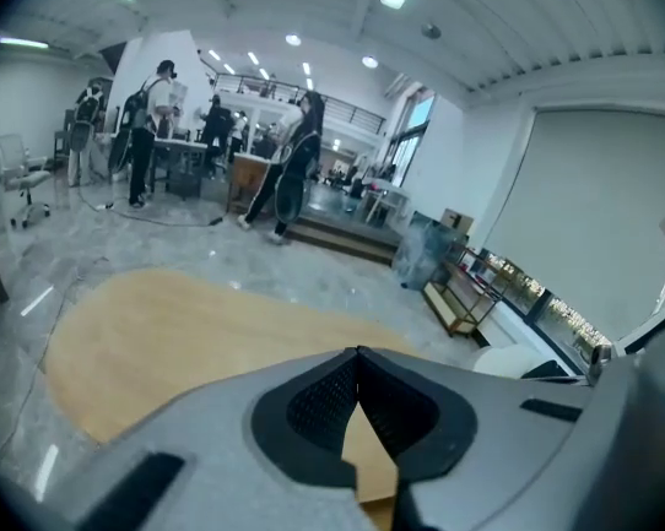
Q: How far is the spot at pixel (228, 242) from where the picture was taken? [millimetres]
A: The depth is 1636 millimetres.
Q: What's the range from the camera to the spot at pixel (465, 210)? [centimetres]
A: It's about 182.2 centimetres away.
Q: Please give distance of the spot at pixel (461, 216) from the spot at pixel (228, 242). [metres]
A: About 2.489 metres, straight-line.
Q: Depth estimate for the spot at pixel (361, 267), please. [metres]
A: Looks like 2.034 metres.
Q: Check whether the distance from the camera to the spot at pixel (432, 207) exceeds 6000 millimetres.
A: no
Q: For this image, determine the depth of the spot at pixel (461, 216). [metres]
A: About 1.806 metres.
